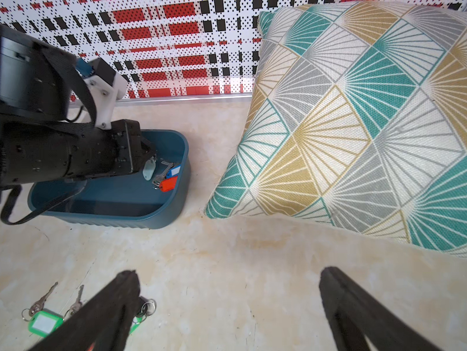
How far apart sideways are the gripper tips and the pale-tagged key @ x=37, y=306, and in what direction in cm?

left by 27.1

Should the gripper go up or down in the onboard camera view so it's aimed squarely at the pale-tagged key @ x=37, y=306?

down

Operator question: is the teal storage box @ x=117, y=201 to the gripper's left in this view? True or false?

True

